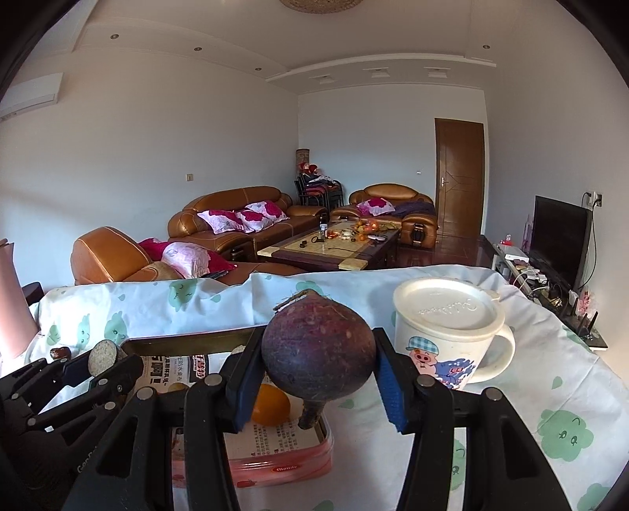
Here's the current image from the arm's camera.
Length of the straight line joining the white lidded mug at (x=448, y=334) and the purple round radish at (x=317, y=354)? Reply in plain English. Measured in 3D, the distance from the white lidded mug at (x=448, y=334) to the purple round radish at (x=317, y=354) is 9.8 centimeters.
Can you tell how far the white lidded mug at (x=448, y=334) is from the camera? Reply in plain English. The white lidded mug at (x=448, y=334) sits 13.7 centimeters from the camera.
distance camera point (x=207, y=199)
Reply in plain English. The z-distance from the camera to point (x=207, y=199) is 254.2 centimeters.
